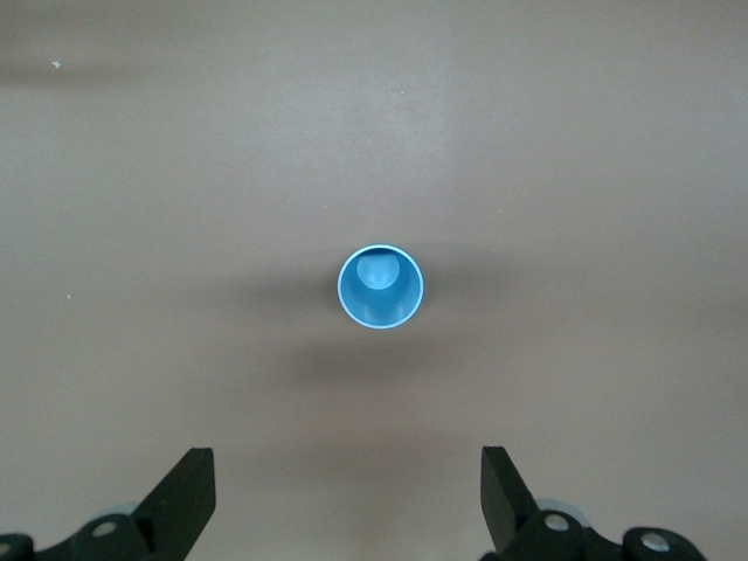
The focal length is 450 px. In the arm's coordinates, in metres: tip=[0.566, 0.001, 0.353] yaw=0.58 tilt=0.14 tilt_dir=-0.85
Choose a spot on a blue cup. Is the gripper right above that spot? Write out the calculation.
Blue cup: pixel (381, 289)
Where the gripper would land: (362, 268)
Error right in the image: about 0.022 m
Error up in the image: about -0.025 m
Image right, in the arm's axes = (cos(yaw), sin(yaw)) = (cos(0.58), sin(0.58)) = (0.836, 0.548)
Image up, in the arm's axes = (-sin(yaw), cos(yaw)) = (-0.548, 0.836)
Move = error right * image right + error up * image up = 0.022 * (0.836, 0.548) + (-0.025) * (-0.548, 0.836) = (0.032, -0.009) m
Goal = tip + move = (0.566, 0.001) + (0.032, -0.009) = (0.598, -0.008) m
Length of the move = sqrt(0.032^2 + (-0.009)^2) = 0.033 m
Lined up (within 0.02 m)? 0.033 >= 0.02, so no
